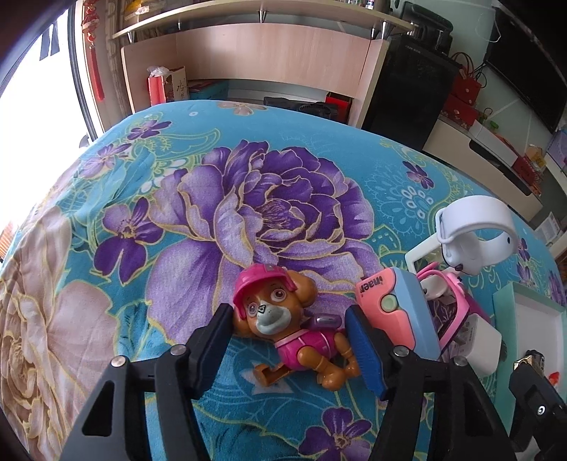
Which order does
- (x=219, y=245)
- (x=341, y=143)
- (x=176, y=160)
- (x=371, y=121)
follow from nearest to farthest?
(x=219, y=245)
(x=176, y=160)
(x=341, y=143)
(x=371, y=121)

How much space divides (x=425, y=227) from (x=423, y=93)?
3.470ft

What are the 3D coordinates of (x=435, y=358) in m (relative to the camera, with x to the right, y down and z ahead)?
(0.080, 0.059, 0.087)

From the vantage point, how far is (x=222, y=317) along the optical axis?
0.10 metres

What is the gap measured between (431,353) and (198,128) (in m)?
0.32

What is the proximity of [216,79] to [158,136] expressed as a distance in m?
1.33

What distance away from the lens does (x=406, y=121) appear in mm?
874

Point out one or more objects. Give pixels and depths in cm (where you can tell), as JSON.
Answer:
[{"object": "white cube charger", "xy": [482, 340]}, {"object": "green button", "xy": [389, 303], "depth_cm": 11.4}, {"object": "white ring-shaped stand", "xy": [475, 231]}]

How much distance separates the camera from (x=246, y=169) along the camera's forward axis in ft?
0.64

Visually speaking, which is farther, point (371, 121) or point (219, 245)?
point (371, 121)

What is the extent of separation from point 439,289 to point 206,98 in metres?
1.51

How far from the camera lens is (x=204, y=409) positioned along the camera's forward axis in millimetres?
90

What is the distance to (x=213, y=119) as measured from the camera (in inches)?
9.67

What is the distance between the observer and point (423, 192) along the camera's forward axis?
21.0 centimetres

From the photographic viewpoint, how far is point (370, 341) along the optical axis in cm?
8.2

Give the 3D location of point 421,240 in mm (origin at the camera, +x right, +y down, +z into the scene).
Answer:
(123, -9, 174)

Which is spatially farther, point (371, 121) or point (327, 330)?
point (371, 121)

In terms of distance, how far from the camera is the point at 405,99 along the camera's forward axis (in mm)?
778
